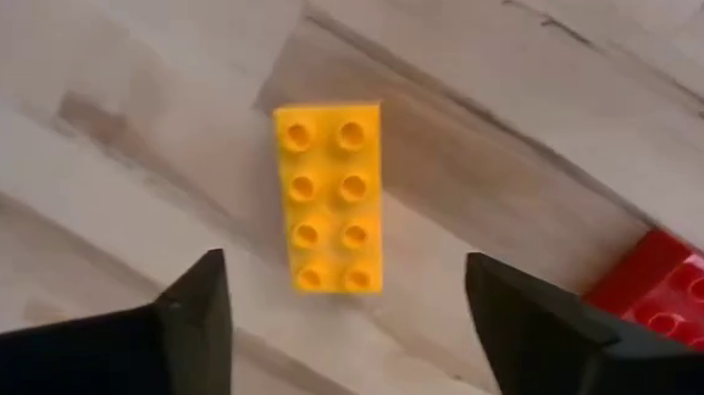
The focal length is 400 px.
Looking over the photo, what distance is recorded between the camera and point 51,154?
0.155 m

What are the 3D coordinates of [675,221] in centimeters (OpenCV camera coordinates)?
(11.3, 0.8, 13.7)

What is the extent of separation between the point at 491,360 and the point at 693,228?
0.329ft

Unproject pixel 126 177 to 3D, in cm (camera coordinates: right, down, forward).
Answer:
(-8.8, -0.8, 15.4)

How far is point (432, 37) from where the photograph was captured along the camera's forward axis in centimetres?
12.6

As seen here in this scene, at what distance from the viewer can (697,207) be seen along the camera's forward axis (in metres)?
0.135

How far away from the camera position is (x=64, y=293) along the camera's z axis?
177mm

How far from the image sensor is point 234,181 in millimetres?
150

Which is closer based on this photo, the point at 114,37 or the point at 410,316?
the point at 114,37

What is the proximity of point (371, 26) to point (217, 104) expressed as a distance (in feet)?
0.196

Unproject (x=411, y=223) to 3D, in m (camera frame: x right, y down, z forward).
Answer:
(0.022, 0.010, 0.148)

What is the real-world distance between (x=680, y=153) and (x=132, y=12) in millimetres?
189

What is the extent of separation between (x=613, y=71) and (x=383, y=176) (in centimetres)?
8.0

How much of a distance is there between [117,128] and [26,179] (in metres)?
0.050

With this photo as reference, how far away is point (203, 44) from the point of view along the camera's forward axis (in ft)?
0.442

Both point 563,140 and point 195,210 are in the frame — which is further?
point 195,210

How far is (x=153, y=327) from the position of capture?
0.172 feet

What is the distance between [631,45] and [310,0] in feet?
0.329

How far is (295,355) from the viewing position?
0.175 m

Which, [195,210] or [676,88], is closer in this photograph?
[676,88]

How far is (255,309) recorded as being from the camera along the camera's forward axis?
16.9 cm
